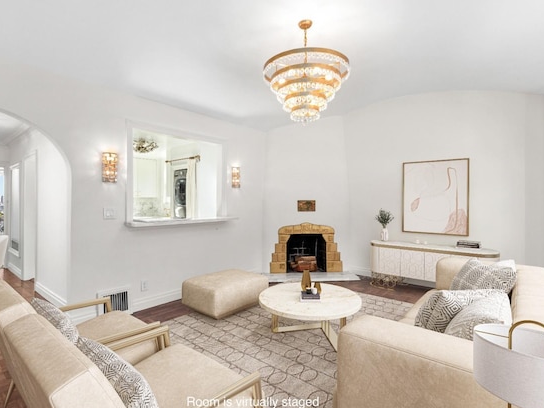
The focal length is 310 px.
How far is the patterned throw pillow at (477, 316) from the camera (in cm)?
152.0
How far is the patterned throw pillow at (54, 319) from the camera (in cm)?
151.1
